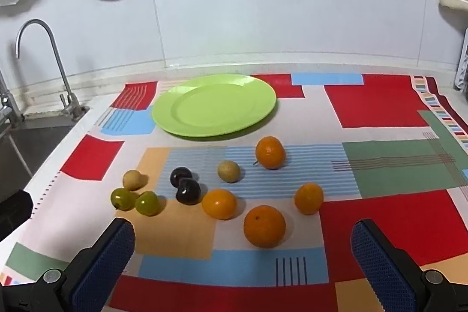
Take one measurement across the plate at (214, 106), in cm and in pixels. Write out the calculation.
Actual size ≈ 22.3 cm
Edge pixels: (151, 114), (277, 97)
Size in the image = √((277 − 151)² + (114 − 97)²) = 127 px
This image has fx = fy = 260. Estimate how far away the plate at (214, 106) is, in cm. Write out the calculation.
Depth = focal length × actual size / size in the image = 260 × 22.3 / 127 = 45.7 cm
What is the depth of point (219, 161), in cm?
36.1
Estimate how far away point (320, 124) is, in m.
0.415
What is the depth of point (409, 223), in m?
0.247
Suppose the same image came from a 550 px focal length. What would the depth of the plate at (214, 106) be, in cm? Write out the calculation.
Depth = focal length × actual size / size in the image = 550 × 22.3 / 127 = 96.6 cm
